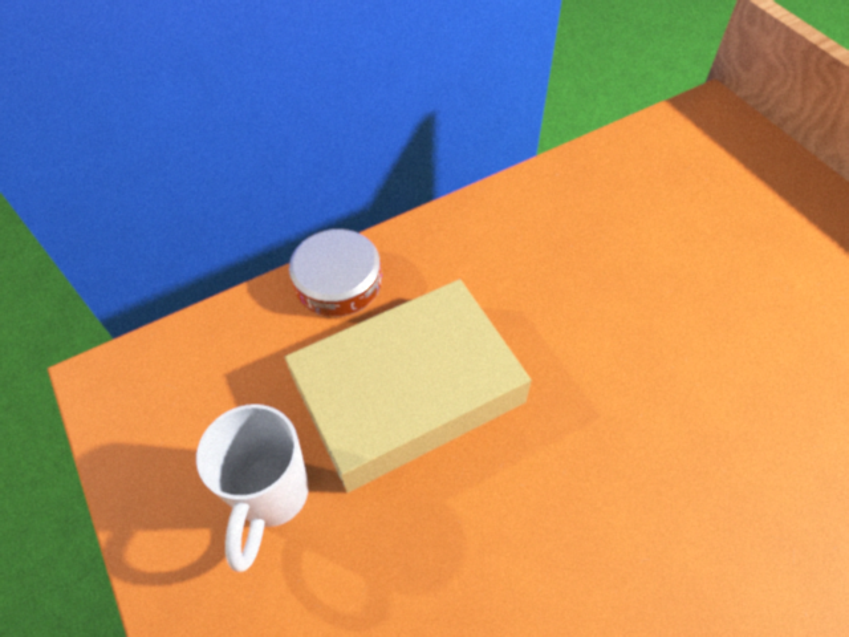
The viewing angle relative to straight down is 34°.
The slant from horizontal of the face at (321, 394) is 0°.
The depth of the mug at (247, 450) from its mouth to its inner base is 3 in.
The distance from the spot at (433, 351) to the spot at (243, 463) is 7 in.
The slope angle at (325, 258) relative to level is 0°.
